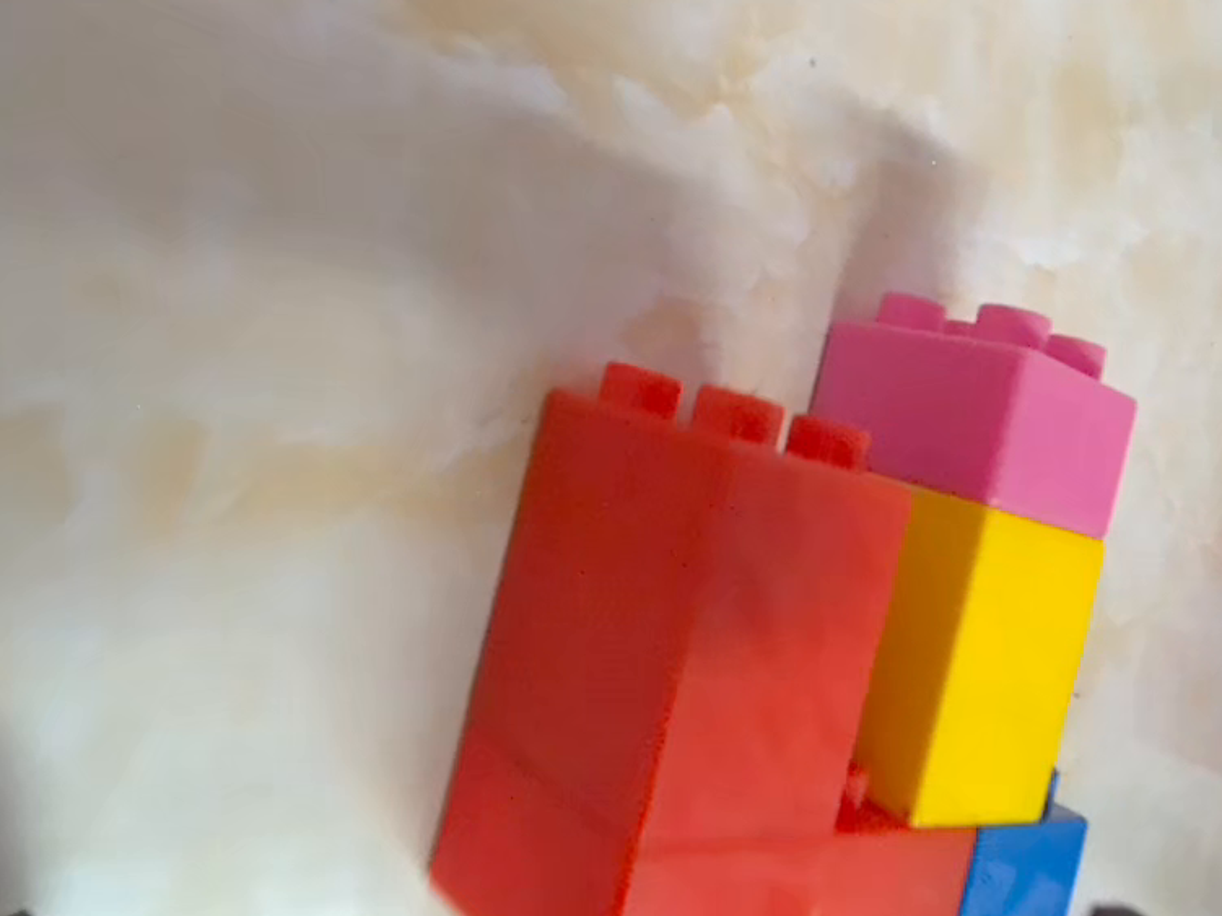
Tell me if the pink lego brick at (995, 423) is up or down from the yellow brick at (995, 586) in this photo.
Answer:
up
Horizontally speaking, does the pink lego brick at (995, 423) need to move left or right to be in the middle of the image?
Answer:
left
Is the pink lego brick at (995, 423) wider than a width of 11mm? True or false?
Answer:
true
